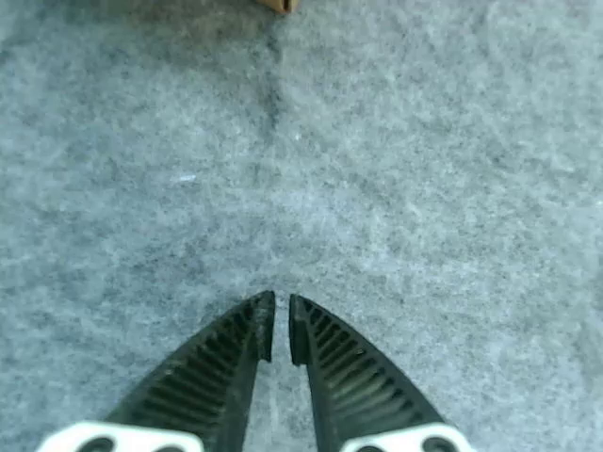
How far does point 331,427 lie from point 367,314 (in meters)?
0.058

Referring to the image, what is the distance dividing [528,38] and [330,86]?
0.075m

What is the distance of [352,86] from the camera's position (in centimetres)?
14.3

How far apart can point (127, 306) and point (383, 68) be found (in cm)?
11.3

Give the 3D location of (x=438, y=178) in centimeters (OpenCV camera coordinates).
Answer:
(4.2, -1.6, 14.3)

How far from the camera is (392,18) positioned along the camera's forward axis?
0.486 ft

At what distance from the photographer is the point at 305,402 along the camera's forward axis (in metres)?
0.129

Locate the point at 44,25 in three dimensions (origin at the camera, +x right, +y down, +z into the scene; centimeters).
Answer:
(-8.7, -6.5, 13.7)

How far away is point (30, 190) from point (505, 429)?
16.5 centimetres

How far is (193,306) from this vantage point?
0.425 feet

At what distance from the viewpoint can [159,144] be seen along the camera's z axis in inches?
5.33

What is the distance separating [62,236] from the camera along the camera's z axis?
5.05 inches

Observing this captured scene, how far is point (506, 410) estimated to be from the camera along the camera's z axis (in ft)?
0.447

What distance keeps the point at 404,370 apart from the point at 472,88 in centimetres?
9.8

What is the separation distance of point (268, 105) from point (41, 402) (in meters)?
0.112

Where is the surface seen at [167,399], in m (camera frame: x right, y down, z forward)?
(-0.029, 0.034, 0.085)

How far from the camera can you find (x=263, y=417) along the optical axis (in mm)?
127

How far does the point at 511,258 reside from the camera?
142mm
